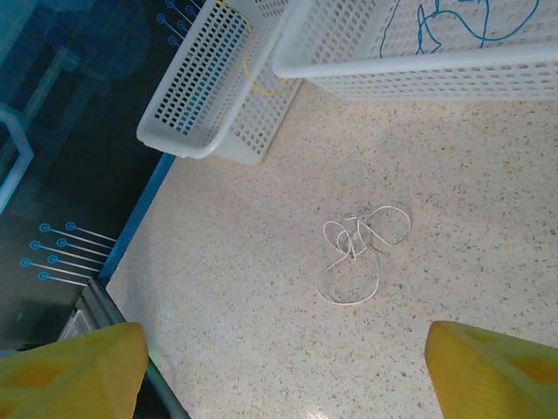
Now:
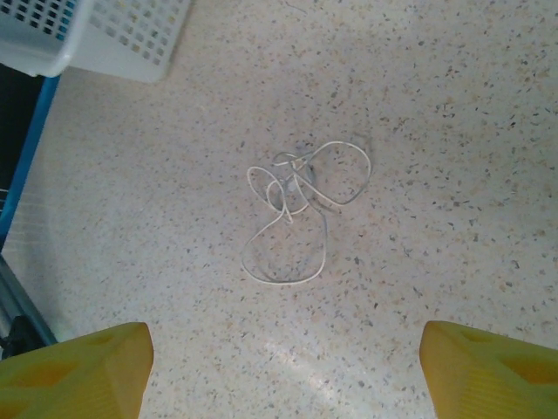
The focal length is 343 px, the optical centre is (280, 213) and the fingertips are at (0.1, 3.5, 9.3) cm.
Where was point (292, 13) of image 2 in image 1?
[357, 126]
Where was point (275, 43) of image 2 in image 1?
[344, 144]
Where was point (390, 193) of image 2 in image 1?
[423, 241]
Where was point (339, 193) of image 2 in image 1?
[388, 241]
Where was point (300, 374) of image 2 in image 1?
[357, 371]
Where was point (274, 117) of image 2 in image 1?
[342, 191]
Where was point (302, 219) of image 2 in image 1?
[361, 259]
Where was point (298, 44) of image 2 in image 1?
[361, 146]
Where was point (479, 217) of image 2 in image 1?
[483, 256]
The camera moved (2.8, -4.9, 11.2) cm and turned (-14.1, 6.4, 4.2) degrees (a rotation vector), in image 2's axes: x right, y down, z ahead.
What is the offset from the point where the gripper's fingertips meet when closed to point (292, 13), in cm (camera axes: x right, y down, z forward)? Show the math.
Same point in image 1: (357, 126)
Lens distortion: small
Without the rotation = (357, 126) rotated by (14.1, -6.4, -4.2) degrees = (313, 26)
Disparity in x = 313 - 292 = 21 px
Pixels from centre = 313 - 280 = 33 px
Depth = (focal length × move right - pixels from centre × move ahead) / disparity = (343 × 2.8 - 33 × 11.2) / 21 = (960.4 - 369.6) / 21 = 590.8 / 21 = 28.1 cm
Right of the camera = (x - centre x) × depth / focal length = (292 - 280) × 28.1 / 343 = 1.0 cm
Down from the camera = (y - centre y) × depth / focal length = (13 - 213) × 28.1 / 343 = -16.4 cm
Offset = (right, down, depth) - fingertips = (1.0, -16.4, 28.1) - (0.1, 3.5, 9.3) = (0.9, -19.9, 18.8) cm
Between the fingers? no
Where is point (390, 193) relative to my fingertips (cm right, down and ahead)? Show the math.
Same point in image 1: (423, 241)
Lens distortion: small
Without the rotation = (423, 241) rotated by (14.1, -6.4, -4.2) degrees = (380, 148)
Disparity in y = 148 - 193 = -45 px
Pixels from centre = 148 - 213 = -65 px
Depth = (focal length × move down - pixels from centre × move ahead) / disparity = (343 × (-4.9) - (-65) × 11.2) / (-45) = (-1680.7 - (-728)) / (-45) = -952.7 / (-45) = 21.2 cm
Right of the camera = (x - centre x) × depth / focal length = (390 - 280) × 21.2 / 343 = 6.8 cm
Down from the camera = (y - centre y) × depth / focal length = (193 - 213) × 21.2 / 343 = -1.2 cm
Offset = (right, down, depth) - fingertips = (6.8, -1.2, 21.2) - (0.1, 3.5, 9.3) = (6.7, -4.7, 11.9) cm
Between the fingers? no
